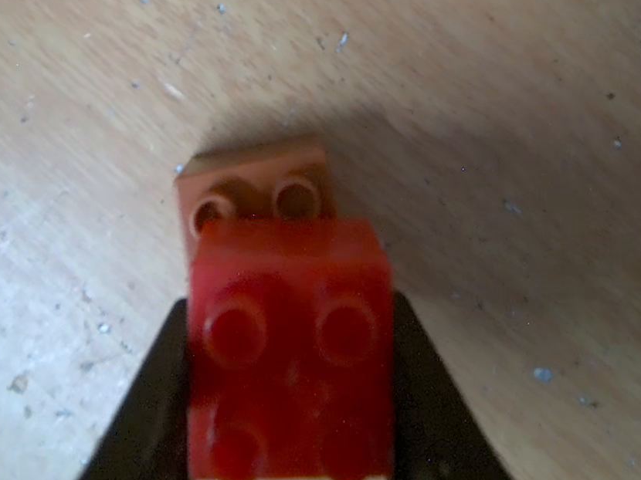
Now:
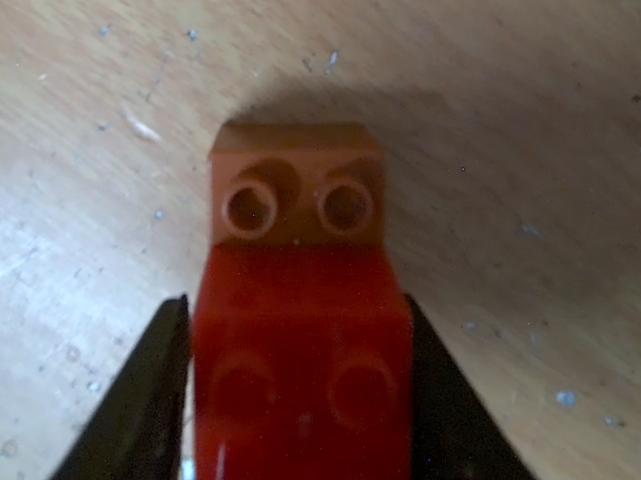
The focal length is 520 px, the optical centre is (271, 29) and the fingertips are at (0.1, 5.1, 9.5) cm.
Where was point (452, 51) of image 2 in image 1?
[447, 40]
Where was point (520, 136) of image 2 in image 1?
[506, 121]
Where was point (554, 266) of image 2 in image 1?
[534, 245]
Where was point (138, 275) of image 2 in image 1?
[155, 223]
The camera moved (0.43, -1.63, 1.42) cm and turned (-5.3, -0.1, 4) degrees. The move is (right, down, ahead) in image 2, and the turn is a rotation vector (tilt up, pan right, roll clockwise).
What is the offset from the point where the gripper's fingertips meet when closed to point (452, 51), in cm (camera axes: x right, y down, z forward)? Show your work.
Same point in image 1: (447, 40)
Lens distortion: small
With the camera's turn undone = (447, 40) rotated by (5.3, 0.1, -4) degrees = (447, -21)
Parallax in y = -21 - 51 = -72 px
Pixels from centre = -21 - 29 = -50 px
Depth = (focal length * move down - pixels from centre * move ahead) / parallax = (520 * (-1.63) - (-50) * 1.42) / (-72) = (-847.6 - (-71)) / (-72) = -776.6 / (-72) = 10.8 cm
Right of the camera = (x - centre x) * depth / focal length = (452 - 271) * 10.8 / 520 = 3.8 cm
Down from the camera = (y - centre y) * depth / focal length = (51 - 29) * 10.8 / 520 = 0.5 cm
Offset = (right, down, depth) - fingertips = (3.8, 0.5, 10.8) - (0.1, 5.1, 9.5) = (3.7, -4.6, 1.3) cm
Between the fingers? no
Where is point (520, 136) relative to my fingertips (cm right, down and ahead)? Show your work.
Same point in image 1: (506, 121)
Lens distortion: small
With the camera's turn undone = (506, 121) rotated by (5.3, 0.1, -4) degrees = (509, 56)
Parallax in y = 56 - 136 = -80 px
Pixels from centre = 56 - 29 = 27 px
Depth = (focal length * move down - pixels from centre * move ahead) / parallax = (520 * (-1.63) - 27 * 1.42) / (-80) = (-847.6 - 38.34) / (-80) = -885.94 / (-80) = 11.1 cm
Right of the camera ~ 5.3 cm
Down from the camera ~ 2.1 cm
Offset = (right, down, depth) - fingertips = (5.3, 2.1, 11.1) - (0.1, 5.1, 9.5) = (5.2, -3.0, 1.6) cm
Between the fingers? no
